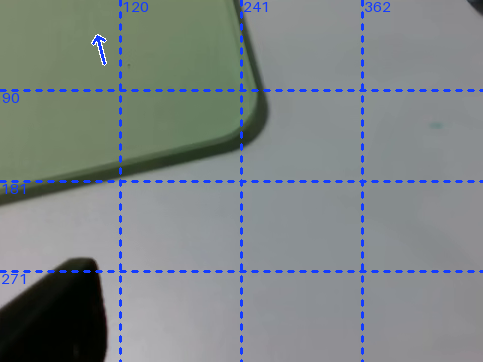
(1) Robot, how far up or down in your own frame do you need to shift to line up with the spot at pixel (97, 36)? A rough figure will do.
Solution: up: 1 millimetre
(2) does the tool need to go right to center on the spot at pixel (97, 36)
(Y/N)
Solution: N
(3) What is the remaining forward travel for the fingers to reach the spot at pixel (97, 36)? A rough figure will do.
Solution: 230 millimetres
